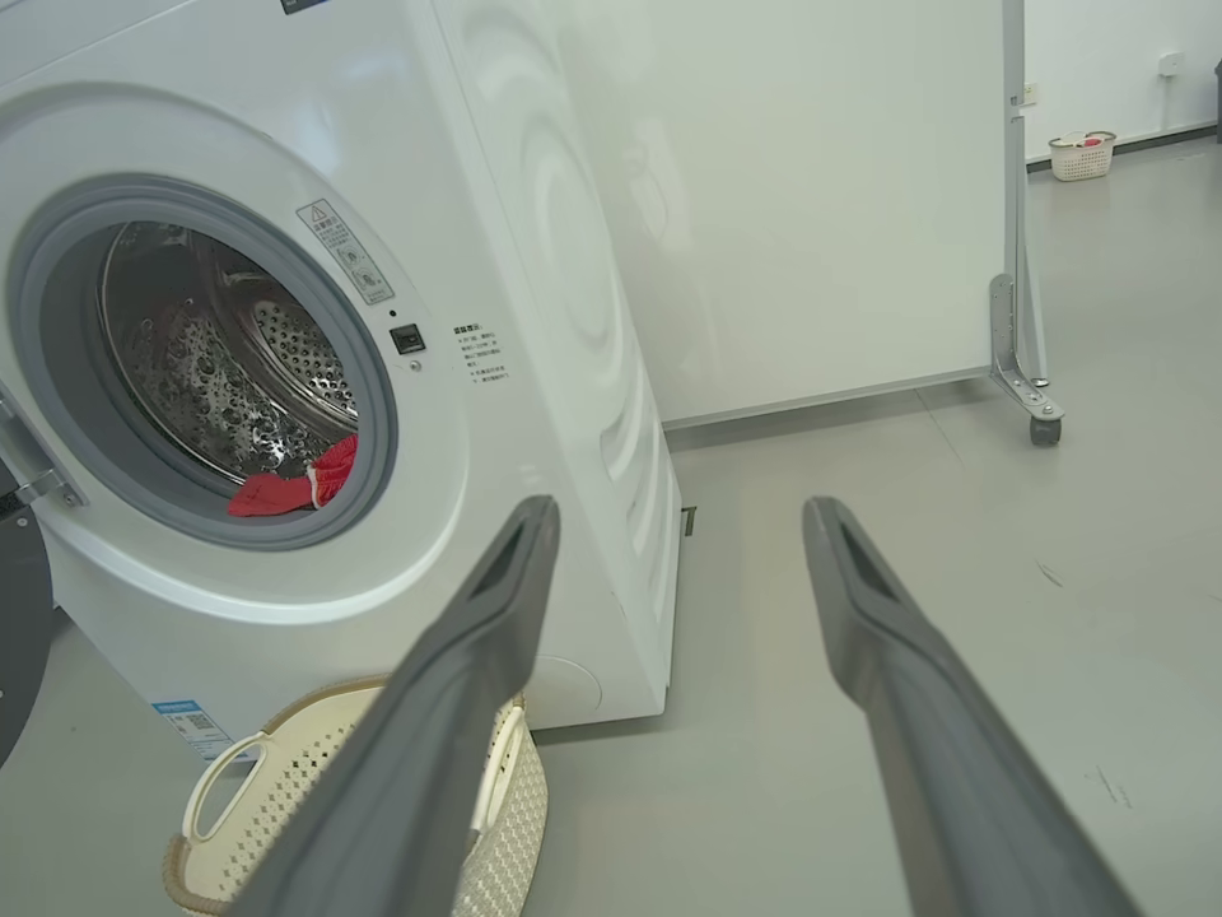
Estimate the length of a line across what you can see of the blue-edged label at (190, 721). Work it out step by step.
Real size ≈ 8.5 cm
Edges: (171, 702), (221, 752)
Size in pixels = √((221 − 171)² + (752 − 702)²) = 71 px
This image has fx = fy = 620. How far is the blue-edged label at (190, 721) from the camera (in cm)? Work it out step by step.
Distance = focal length × real size / size in pixels = 620 × 8.5 / 71 = 74.2 cm
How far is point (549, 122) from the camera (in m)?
0.639
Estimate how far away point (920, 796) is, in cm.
6.2
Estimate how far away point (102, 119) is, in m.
0.410
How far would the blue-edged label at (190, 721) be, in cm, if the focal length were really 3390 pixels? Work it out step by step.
Distance = focal length × real size / size in pixels = 3390 × 8.5 / 71 = 405.8 cm
